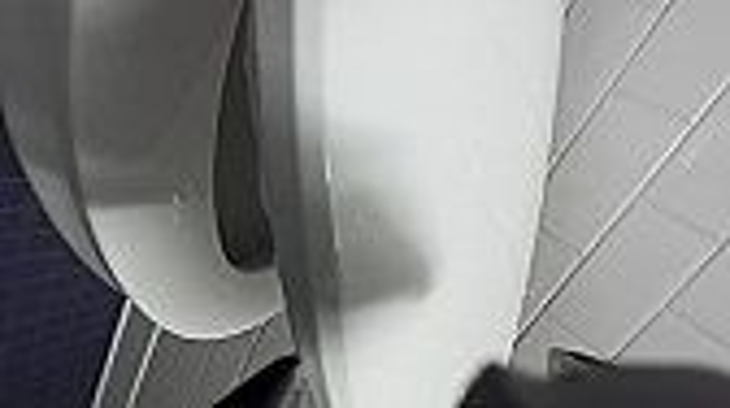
Need the camera-distance difference: pixel (97, 362) minus pixel (614, 97). [centimeters]
57.9 centimetres
Camera-to-pixel (67, 340) range? [centimeters]
81.0 centimetres
Distance to pixel (123, 375) exceeds distance to pixel (32, 349) by how much? [centimeters]
15.0 centimetres
How far is pixel (614, 97) to pixel (41, 258)? [centimeters]
85.8 centimetres
What depth would a depth sensor at the camera report for pixel (41, 258)? [centimeters]
66.4 centimetres
Give me the depth of pixel (28, 249). [centimeters]
63.9 centimetres
Please estimate how far pixel (123, 375) lies from pixel (97, 362). [centimeters]
7.5 centimetres
